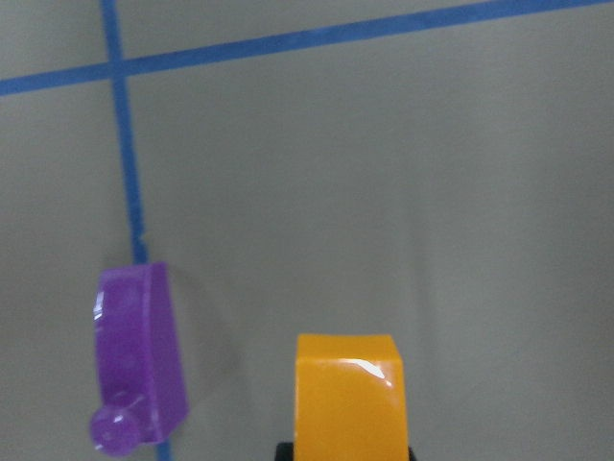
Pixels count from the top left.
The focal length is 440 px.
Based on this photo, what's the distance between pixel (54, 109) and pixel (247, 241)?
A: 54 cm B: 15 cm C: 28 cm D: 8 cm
B: 15 cm
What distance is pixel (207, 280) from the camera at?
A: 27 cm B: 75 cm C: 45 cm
A: 27 cm
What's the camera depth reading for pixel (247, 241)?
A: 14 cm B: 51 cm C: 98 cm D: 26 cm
D: 26 cm
